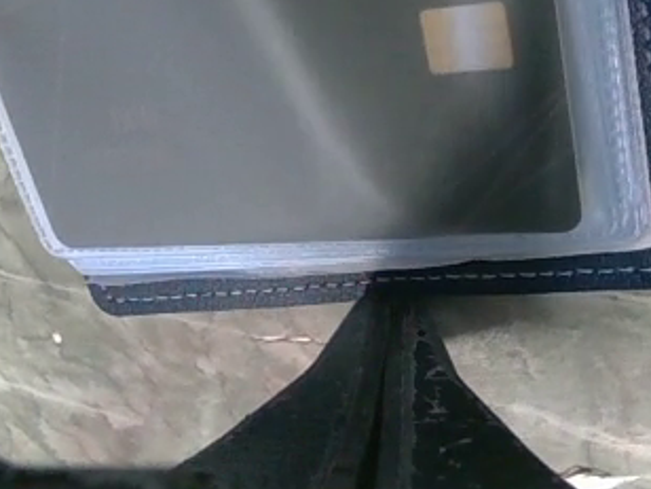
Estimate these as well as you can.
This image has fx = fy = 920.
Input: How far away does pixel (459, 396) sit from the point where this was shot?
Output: 100 millimeters
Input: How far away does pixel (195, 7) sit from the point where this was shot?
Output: 127 millimeters
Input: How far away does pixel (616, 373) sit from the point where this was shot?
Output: 143 millimeters
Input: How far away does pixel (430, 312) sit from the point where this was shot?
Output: 150 millimeters
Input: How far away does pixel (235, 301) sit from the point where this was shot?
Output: 160 millimeters
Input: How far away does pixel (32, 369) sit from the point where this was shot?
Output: 194 millimeters
